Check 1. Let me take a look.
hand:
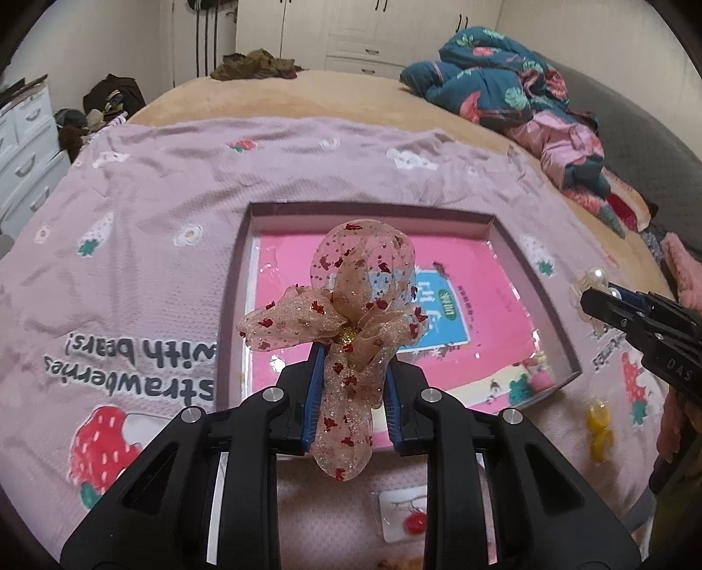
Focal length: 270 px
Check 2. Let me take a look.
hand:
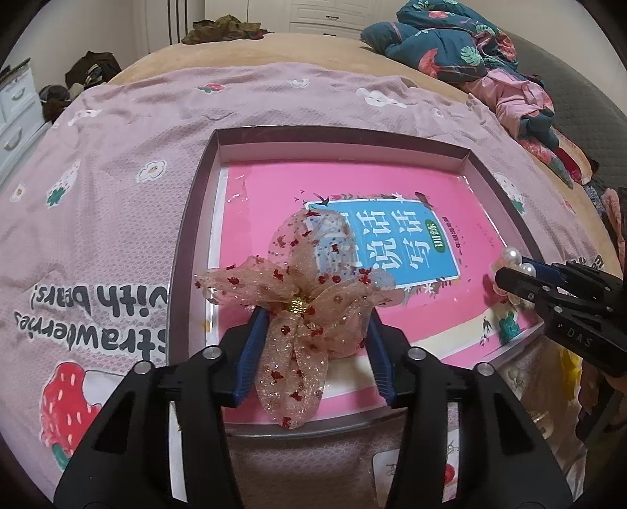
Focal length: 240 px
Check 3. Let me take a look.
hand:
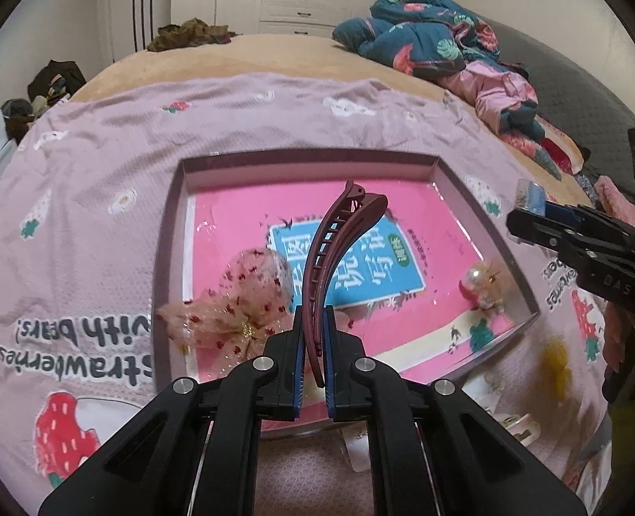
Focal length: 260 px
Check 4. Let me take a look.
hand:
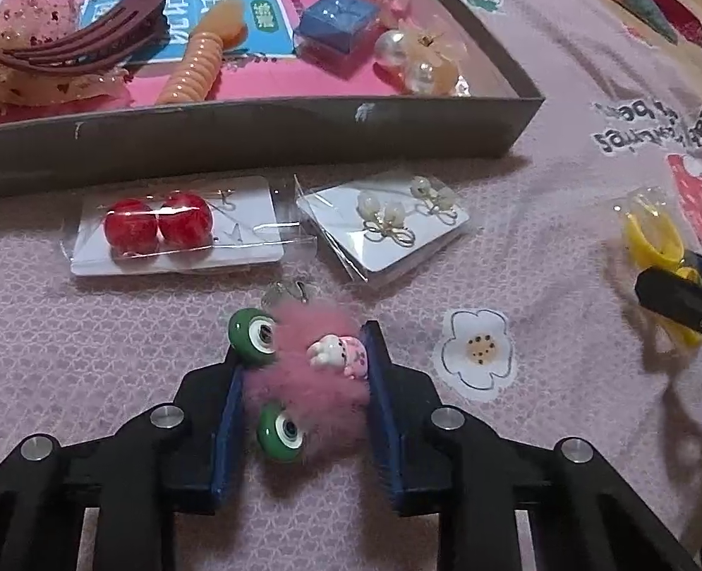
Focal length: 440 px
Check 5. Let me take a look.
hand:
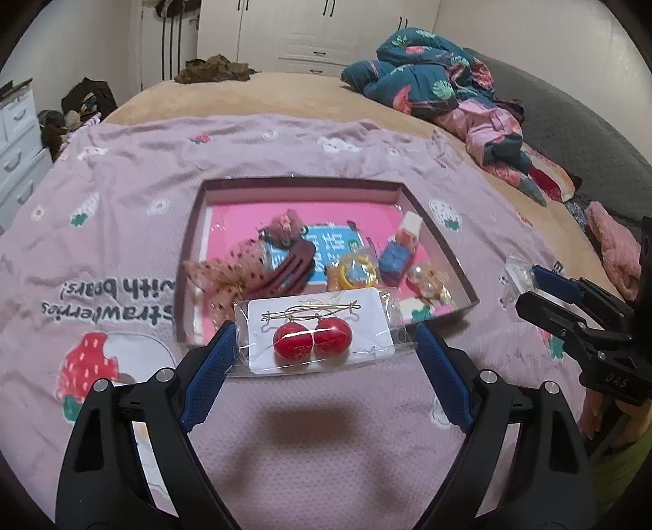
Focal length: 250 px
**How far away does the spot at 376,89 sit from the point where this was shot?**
That's 972mm.

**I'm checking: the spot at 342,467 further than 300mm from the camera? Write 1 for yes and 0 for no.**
0

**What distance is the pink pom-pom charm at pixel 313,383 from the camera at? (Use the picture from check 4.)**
Estimated at 95mm.

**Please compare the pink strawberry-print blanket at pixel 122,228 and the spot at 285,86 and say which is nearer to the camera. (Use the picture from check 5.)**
The pink strawberry-print blanket at pixel 122,228 is nearer.

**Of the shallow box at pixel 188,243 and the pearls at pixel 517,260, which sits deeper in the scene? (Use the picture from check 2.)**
The pearls sits farther back.

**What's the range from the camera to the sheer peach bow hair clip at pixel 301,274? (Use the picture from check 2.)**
Depth: 120mm.

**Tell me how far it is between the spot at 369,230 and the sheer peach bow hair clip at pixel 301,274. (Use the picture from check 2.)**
The distance is about 88mm.

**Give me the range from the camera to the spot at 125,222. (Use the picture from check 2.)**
Depth: 156mm.

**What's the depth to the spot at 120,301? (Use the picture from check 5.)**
Estimated at 195mm.

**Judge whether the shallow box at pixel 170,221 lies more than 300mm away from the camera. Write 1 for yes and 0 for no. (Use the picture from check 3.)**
0

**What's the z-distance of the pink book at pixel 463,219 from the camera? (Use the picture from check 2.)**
Its depth is about 218mm.

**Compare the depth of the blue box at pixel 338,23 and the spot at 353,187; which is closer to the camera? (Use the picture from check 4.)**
Should be the spot at 353,187.

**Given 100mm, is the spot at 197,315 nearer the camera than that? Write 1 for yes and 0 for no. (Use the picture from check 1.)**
0

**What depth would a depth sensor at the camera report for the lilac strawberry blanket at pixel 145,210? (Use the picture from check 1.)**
255mm.

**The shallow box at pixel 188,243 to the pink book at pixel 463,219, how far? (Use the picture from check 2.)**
Roughly 250mm in a straight line.

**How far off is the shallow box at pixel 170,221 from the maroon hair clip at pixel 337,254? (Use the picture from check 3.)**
About 139mm, straight-line.

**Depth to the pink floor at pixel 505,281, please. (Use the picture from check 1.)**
289mm from the camera.

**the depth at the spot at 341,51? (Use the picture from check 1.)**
The camera is 1728mm from the spot at 341,51.

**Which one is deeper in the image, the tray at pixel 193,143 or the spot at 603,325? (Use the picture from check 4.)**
Probably the spot at 603,325.

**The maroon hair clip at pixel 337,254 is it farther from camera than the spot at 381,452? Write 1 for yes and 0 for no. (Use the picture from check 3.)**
1

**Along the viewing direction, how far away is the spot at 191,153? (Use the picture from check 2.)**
It's about 210mm away.

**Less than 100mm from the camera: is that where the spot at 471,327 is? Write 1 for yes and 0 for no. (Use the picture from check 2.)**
0

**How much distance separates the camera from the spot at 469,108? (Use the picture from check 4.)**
Maybe 168mm.

